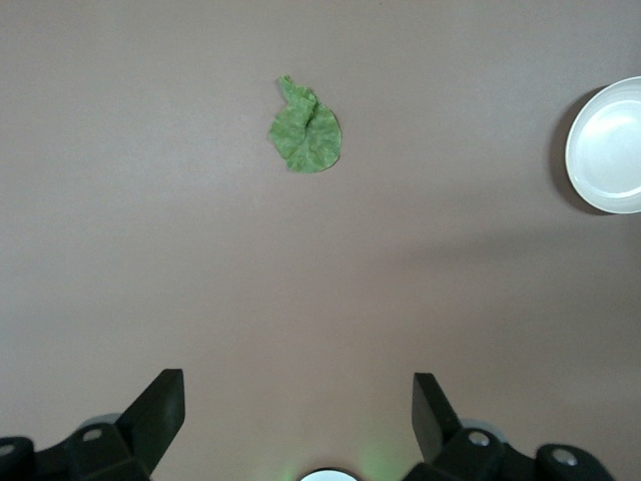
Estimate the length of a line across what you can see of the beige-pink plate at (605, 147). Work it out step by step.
Physical span: about 18.0 cm
Opposite edges: (602, 88), (602, 210)
Span in the image = 210 - 88 = 122 px
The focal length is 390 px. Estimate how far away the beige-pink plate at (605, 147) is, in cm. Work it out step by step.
Depth = focal length * physical span / span in the image = 390 * 18.0 / 122 = 57.5 cm
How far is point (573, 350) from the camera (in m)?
0.66
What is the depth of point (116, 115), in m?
0.61
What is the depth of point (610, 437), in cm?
69.4
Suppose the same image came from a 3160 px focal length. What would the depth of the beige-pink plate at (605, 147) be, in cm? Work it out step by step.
Depth = focal length * physical span / span in the image = 3160 * 18.0 / 122 = 466.2 cm
